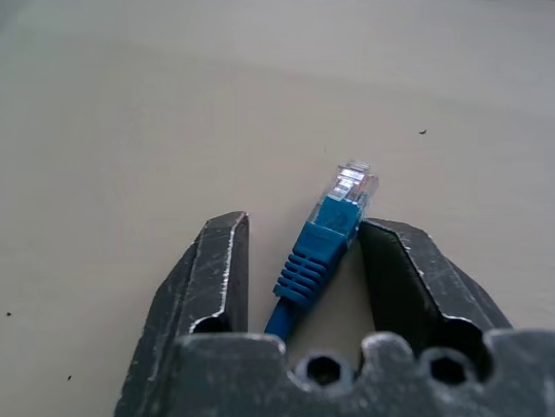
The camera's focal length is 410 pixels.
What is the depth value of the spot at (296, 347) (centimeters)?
about 9.4 cm

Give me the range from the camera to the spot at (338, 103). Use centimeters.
about 14.1 cm

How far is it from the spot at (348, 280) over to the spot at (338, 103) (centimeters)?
about 6.6 cm

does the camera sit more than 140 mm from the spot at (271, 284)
no

